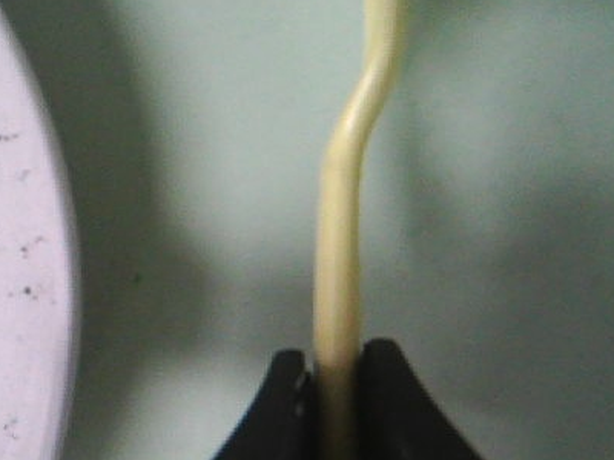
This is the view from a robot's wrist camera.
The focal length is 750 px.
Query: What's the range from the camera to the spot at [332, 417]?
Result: Looks like 10 cm.
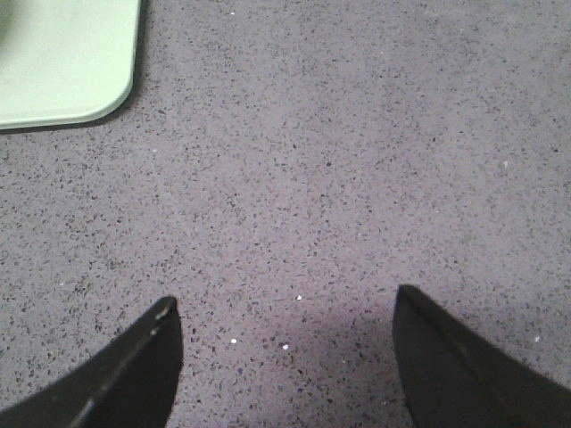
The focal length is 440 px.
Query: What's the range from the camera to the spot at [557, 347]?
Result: Looks like 23 cm.
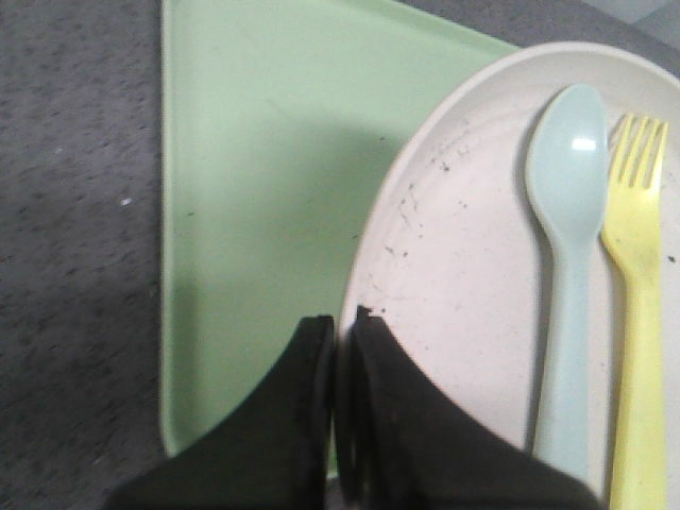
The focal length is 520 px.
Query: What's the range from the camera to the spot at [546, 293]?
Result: Looks like 17 cm.
